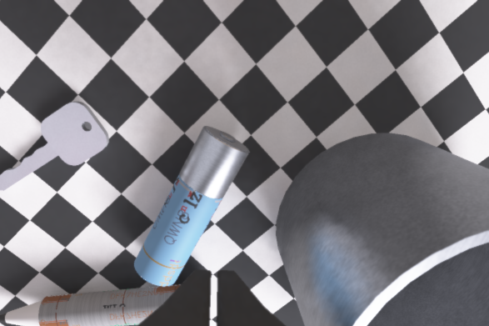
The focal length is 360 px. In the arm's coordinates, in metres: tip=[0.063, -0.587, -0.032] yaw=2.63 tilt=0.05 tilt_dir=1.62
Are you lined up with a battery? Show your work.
Battery: pixel (190, 205)
Where the gripper would land: (212, 225)
Error right in the image ≈ -0.009 m
Error up in the image ≈ 0.019 m
Image right, in the arm's axes = (cos(yaw), sin(yaw)) = (cos(2.63), sin(2.63)) = (-0.872, 0.490)
Image up, in the arm's axes = (-sin(yaw), cos(yaw)) = (-0.490, -0.872)
Move = error right × image right + error up × image up = -0.009 × (-0.872, 0.490) + 0.019 × (-0.490, -0.872) = (-0.001, -0.021) m
Target = tip + move = (0.063, -0.587) + (-0.001, -0.021) = (0.062, -0.608) m
Distance to move = √((-0.001)² + (-0.021)²) = 0.021 m
Lined up (within 0.02 m)? 0.021 ≥ 0.02, so no
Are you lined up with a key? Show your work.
Key: pixel (61, 142)
Where the gripper would land: (212, 225)
Error right in the image ≈ -0.063 m
Error up in the image ≈ 0.039 m
Image right, in the arm's axes = (cos(yaw), sin(yaw)) = (cos(2.63), sin(2.63)) = (-0.872, 0.490)
Image up, in the arm's axes = (-sin(yaw), cos(yaw)) = (-0.490, -0.872)
Move = error right × image right + error up × image up = -0.063 × (-0.872, 0.490) + 0.039 × (-0.490, -0.872) = (0.036, -0.065) m
Target = tip + move = (0.063, -0.587) + (0.036, -0.065) = (0.099, -0.652) m
Distance to move = √(0.036² + (-0.065)²) = 0.074 m
Lined up (within 0.02 m)? 0.074 ≥ 0.02, so no
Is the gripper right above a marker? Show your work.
Marker: pixel (90, 309)
Where the gripper would land: (212, 225)
Error right in the image ≈ -0.057 m
Error up in the image ≈ -0.038 m
Image right, in the arm's axes = (cos(yaw), sin(yaw)) = (cos(2.63), sin(2.63)) = (-0.872, 0.490)
Image up, in the arm's axes = (-sin(yaw), cos(yaw)) = (-0.490, -0.872)
Move = error right × image right + error up × image up = -0.057 × (-0.872, 0.490) + (-0.038) × (-0.490, -0.872) = (0.068, 0.005) m
Target = tip + move = (0.063, -0.587) + (0.068, 0.005) = (0.131, -0.582) m
Distance to move = √(0.068² + 0.005²) = 0.068 m
Lined up (within 0.02 m)? 0.068 ≥ 0.02, so no
